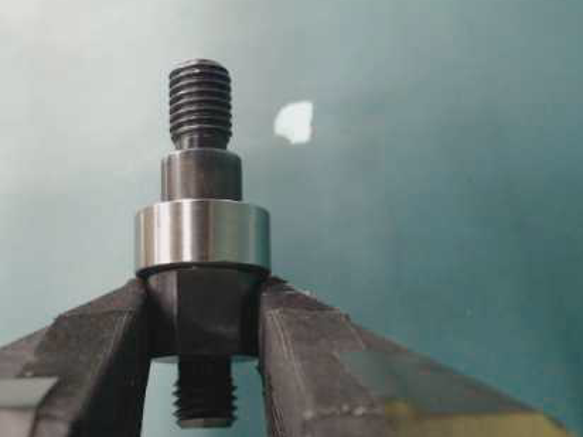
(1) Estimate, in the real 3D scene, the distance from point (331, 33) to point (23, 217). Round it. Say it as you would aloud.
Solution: Four inches
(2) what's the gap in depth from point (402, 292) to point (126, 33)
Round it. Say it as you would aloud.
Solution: Two inches
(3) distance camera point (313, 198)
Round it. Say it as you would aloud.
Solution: Nine inches
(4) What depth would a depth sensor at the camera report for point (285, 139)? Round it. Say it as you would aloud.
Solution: Nine inches
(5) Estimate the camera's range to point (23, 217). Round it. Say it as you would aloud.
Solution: Nine inches
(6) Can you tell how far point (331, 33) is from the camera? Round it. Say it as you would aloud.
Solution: Nine inches
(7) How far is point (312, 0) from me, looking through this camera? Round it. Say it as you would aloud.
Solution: Ten inches
